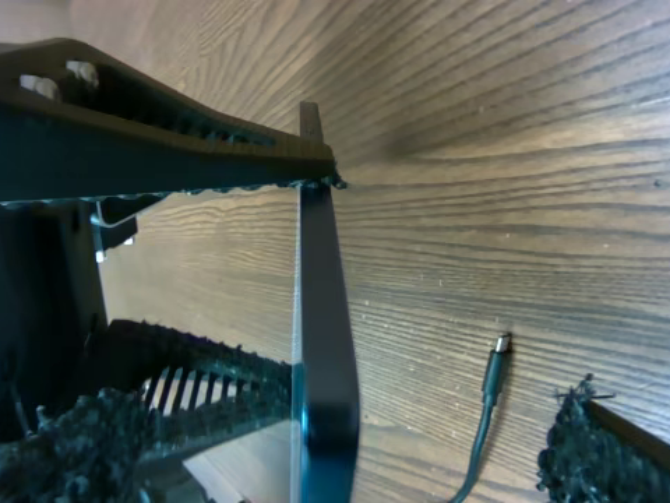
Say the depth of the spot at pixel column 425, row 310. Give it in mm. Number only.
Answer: 245
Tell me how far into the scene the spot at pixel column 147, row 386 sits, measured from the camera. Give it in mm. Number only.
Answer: 158
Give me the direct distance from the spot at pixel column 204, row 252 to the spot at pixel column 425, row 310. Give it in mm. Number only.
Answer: 299
